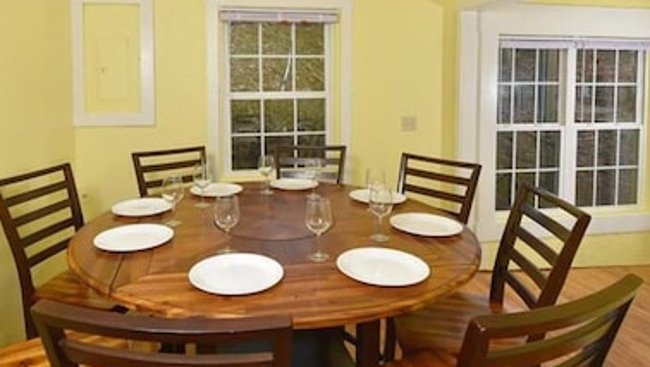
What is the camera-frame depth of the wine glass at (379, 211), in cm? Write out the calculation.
Edges: (382, 182), (378, 242)
Physical size across the line of sight ≈ 23.1 cm
Size in the image = √((382 − 378)² + (242 − 182)²) = 60 px
Focal length ≈ 450 px
Depth = focal length × physical size ÷ size in the image = 450 × 23.1 ÷ 60 = 173.2 cm
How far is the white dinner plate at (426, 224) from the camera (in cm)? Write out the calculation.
Edges: (389, 221), (463, 228)
Physical size across the line of sight ≈ 29.1 cm
Size in the image = √((463 − 389)² + (228 − 221)²) = 74 px
Depth = focal length × physical size ÷ size in the image = 450 × 29.1 ÷ 74 = 177.0 cm
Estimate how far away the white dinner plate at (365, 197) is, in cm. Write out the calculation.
Edges: (348, 194), (406, 200)
Physical size across the line of sight ≈ 27.4 cm
Size in the image = √((406 − 348)² + (200 − 194)²) = 58 px
Depth = focal length × physical size ÷ size in the image = 450 × 27.4 ÷ 58 = 212.6 cm
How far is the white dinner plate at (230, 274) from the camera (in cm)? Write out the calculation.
Edges: (187, 274), (284, 274)
Physical size across the line of sight ≈ 27.8 cm
Size in the image = 284 − 187 = 97 px
Depth = focal length × physical size ÷ size in the image = 450 × 27.8 ÷ 97 = 129.0 cm
